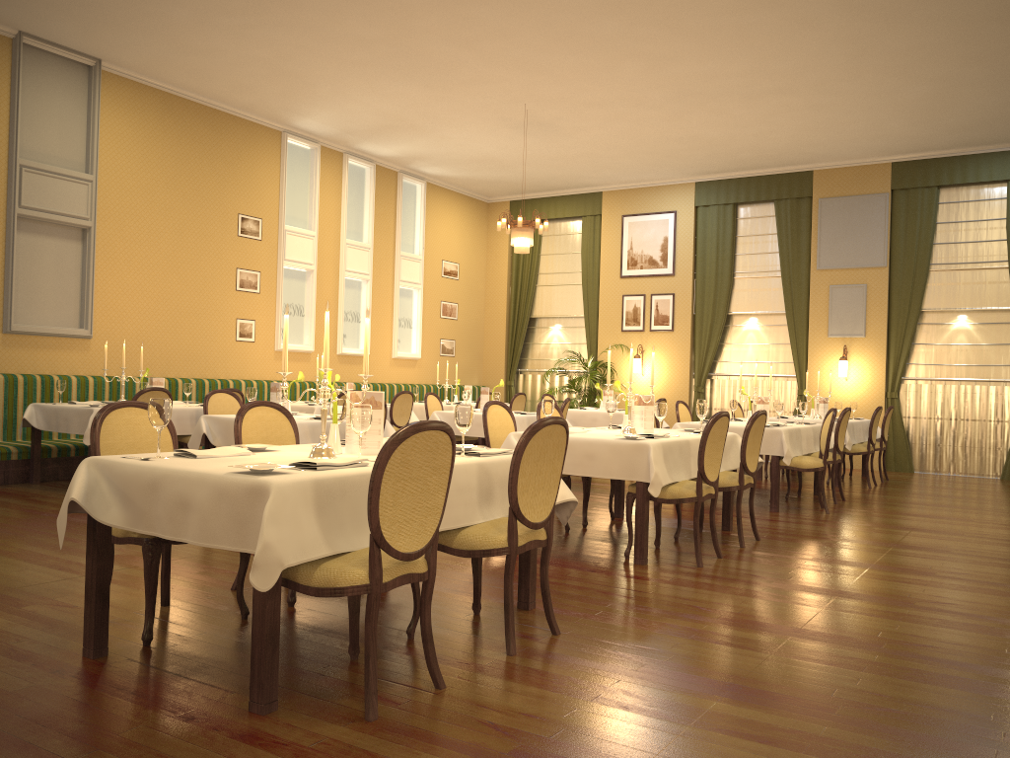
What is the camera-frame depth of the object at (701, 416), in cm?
637.7
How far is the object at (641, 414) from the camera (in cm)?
633.3
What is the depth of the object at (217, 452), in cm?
351.3
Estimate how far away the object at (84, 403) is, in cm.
843.2
